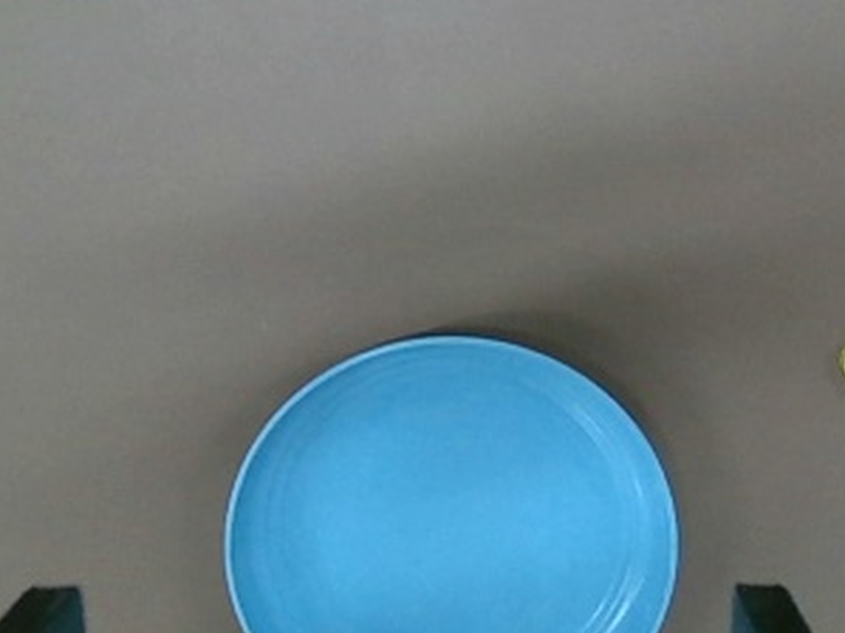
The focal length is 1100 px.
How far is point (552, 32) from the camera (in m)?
0.465
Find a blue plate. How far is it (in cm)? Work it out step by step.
Position in the image: (456, 535)
Edges: (227, 546), (676, 546)
Size in the image = 676 - 227 = 449 px
Real size ≈ 19.6 cm
Depth = focal length × real size / size in the image = 1100 × 19.6 / 449 = 48.0 cm
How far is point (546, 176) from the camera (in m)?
0.475
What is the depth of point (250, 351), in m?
0.486
